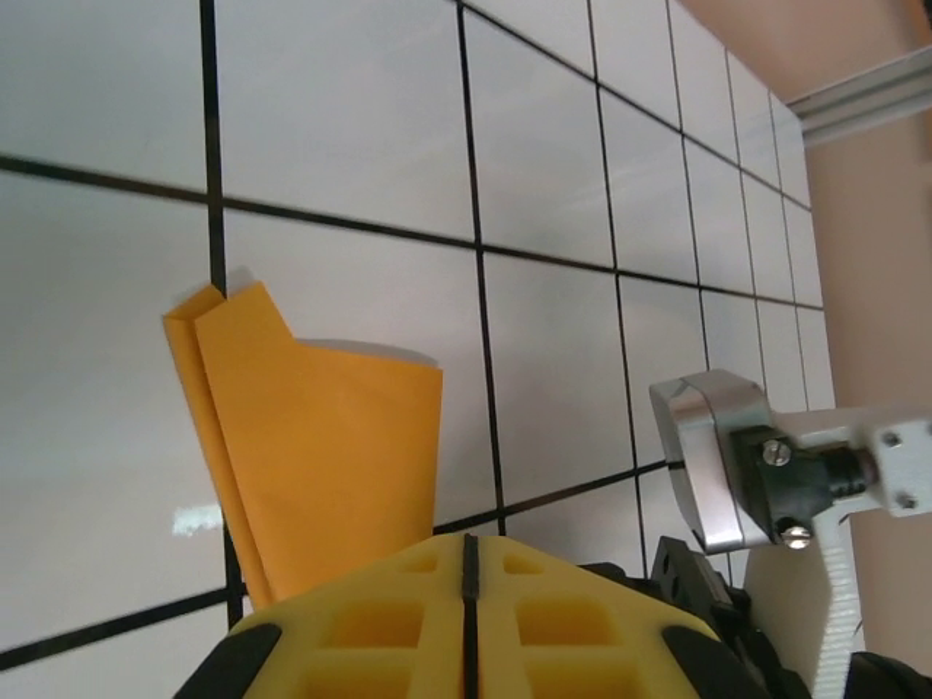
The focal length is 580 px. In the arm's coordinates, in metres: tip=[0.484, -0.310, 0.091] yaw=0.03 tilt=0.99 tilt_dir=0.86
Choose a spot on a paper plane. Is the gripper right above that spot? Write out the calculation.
Paper plane: at (326, 452)
Where the gripper would land: (251, 528)
Gap right in the image ~ 0.021 m
Gap up in the image ~ 0.020 m
Image right, in the arm's axes = (cos(yaw), sin(yaw)) = (cos(0.03), sin(0.03)) = (1.000, 0.030)
Image up, in the arm's axes = (-sin(yaw), cos(yaw)) = (-0.030, 1.000)
Move = gap right * image right + gap up * image up = 0.021 * (1.000, 0.030) + 0.020 * (-0.030, 1.000) = (0.020, 0.021) m
Goal = tip + move = (0.484, -0.310) + (0.020, 0.021) = (0.504, -0.289) m
Distance to move = sqrt(0.020**2 + 0.021**2) = 0.029 m
Lined up (within 0.02 m)? 0.029 >= 0.02, so no
